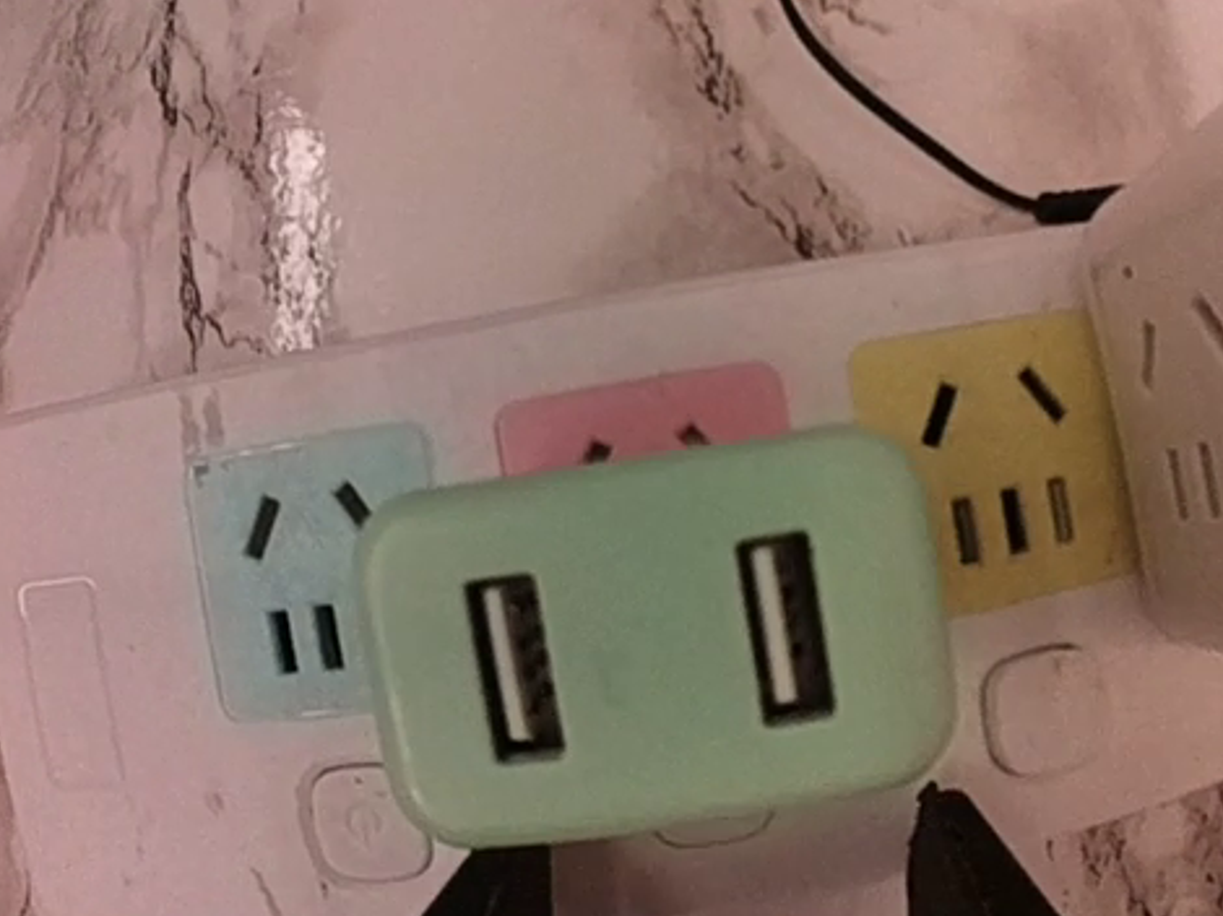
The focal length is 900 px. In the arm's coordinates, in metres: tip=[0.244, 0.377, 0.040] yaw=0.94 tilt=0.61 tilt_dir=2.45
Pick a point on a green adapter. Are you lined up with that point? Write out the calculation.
Green adapter: at (690, 636)
Going straight down, the gripper lands at: (715, 843)
Error right in the picture: about -0.003 m
Error up in the picture: about 0.030 m
Picture right, in the arm's axes = (cos(yaw), sin(yaw)) = (cos(0.94), sin(0.94)) = (0.590, 0.808)
Picture up, in the arm's axes = (-sin(yaw), cos(yaw)) = (-0.808, 0.590)
Move = error right * picture right + error up * picture up = -0.003 * (0.590, 0.808) + 0.030 * (-0.808, 0.590) = (-0.026, 0.015) m
Goal = tip + move = (0.244, 0.377) + (-0.026, 0.015) = (0.218, 0.392) m
Length of the move = sqrt((-0.026)^2 + 0.015^2) = 0.030 m
Lined up (within 0.02 m)? 0.030 >= 0.02, so no
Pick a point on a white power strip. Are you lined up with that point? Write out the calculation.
White power strip: at (183, 821)
Going straight down, the gripper lands at: (715, 843)
Error right in the picture: about -0.069 m
Error up in the picture: about -0.002 m
Picture right, in the arm's axes = (cos(yaw), sin(yaw)) = (cos(0.94), sin(0.94)) = (0.590, 0.808)
Picture up, in the arm's axes = (-sin(yaw), cos(yaw)) = (-0.808, 0.590)
Move = error right * picture right + error up * picture up = -0.069 * (0.590, 0.808) + (-0.002) * (-0.808, 0.590) = (-0.039, -0.057) m
Goal = tip + move = (0.244, 0.377) + (-0.039, -0.057) = (0.205, 0.320) m
Length of the move = sqrt((-0.039)^2 + (-0.057)^2) = 0.069 m
Lined up (within 0.02 m)? 0.069 >= 0.02, so no
